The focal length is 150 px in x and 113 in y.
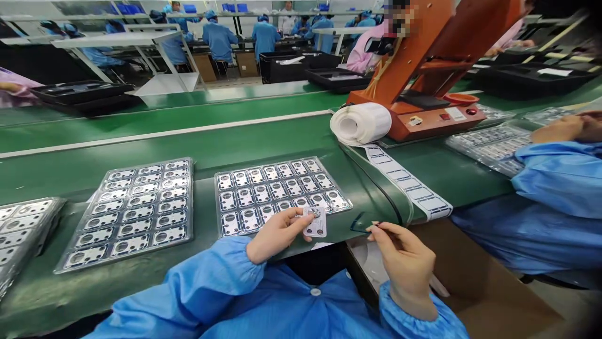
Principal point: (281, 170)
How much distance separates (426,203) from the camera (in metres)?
0.385

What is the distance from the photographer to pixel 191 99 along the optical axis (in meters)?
1.386

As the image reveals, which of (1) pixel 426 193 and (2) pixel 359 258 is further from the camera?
(2) pixel 359 258

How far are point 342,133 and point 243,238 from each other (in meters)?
0.526

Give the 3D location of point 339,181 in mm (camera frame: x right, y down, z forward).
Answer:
(163, 43, 424)

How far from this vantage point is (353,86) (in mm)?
967

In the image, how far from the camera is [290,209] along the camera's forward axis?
0.883ft

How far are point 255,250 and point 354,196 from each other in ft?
0.980

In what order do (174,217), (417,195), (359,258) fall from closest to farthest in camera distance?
(174,217) → (417,195) → (359,258)

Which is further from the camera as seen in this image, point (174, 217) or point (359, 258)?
point (359, 258)

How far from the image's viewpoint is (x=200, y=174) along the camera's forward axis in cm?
49.7

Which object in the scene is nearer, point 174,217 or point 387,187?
point 174,217

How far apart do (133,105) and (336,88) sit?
1.175 m

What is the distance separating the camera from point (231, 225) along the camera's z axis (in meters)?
0.340

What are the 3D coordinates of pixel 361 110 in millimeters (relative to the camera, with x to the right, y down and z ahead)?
(241, -242, 454)

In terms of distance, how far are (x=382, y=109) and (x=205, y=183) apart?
2.003ft

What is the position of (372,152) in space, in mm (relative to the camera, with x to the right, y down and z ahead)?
(301, -82, 500)

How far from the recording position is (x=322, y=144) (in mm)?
591

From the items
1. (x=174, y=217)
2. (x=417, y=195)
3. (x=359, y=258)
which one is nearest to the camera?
(x=174, y=217)

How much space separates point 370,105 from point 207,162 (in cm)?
59.5

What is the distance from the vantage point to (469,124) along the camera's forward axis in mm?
571

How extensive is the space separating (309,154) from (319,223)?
0.330 m

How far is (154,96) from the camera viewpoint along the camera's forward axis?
1.704 m
